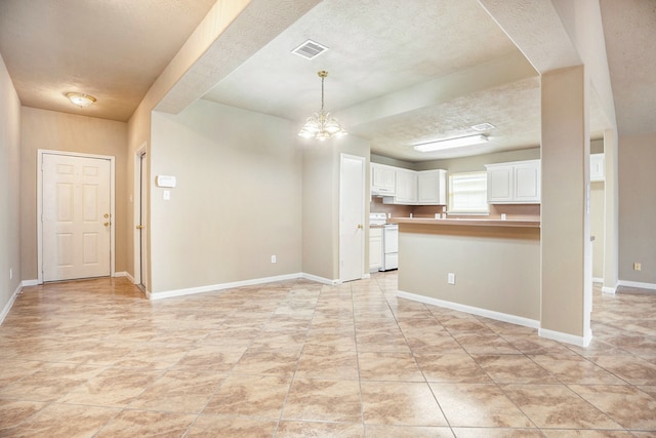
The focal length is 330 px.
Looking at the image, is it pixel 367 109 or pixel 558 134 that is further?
pixel 367 109

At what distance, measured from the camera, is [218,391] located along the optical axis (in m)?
2.08

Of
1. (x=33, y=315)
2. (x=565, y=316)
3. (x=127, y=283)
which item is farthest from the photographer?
(x=127, y=283)

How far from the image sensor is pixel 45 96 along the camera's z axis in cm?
461

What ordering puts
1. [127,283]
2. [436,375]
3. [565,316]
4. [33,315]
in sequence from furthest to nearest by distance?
[127,283] → [33,315] → [565,316] → [436,375]

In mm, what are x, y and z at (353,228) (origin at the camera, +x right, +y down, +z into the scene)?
(419, 154, 5555)

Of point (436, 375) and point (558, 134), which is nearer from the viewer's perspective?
point (436, 375)

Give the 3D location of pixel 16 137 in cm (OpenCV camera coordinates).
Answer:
(-426, -111, 456)

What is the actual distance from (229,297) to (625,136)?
21.2 feet

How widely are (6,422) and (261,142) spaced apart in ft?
14.1

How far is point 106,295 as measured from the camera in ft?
14.9

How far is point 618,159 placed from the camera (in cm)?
527

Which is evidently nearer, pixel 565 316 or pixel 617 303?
pixel 565 316

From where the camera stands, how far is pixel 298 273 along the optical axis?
229 inches

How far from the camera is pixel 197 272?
15.4 ft

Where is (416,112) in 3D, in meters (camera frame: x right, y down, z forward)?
(1.13, -1.36, 4.24)

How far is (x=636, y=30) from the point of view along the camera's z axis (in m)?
3.47

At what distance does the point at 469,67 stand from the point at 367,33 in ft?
4.43

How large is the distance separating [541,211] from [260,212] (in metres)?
3.80

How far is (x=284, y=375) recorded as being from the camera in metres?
2.29

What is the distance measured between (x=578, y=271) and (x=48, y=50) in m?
5.35

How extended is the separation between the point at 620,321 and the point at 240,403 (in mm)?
3904

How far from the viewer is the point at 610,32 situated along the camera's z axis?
140 inches
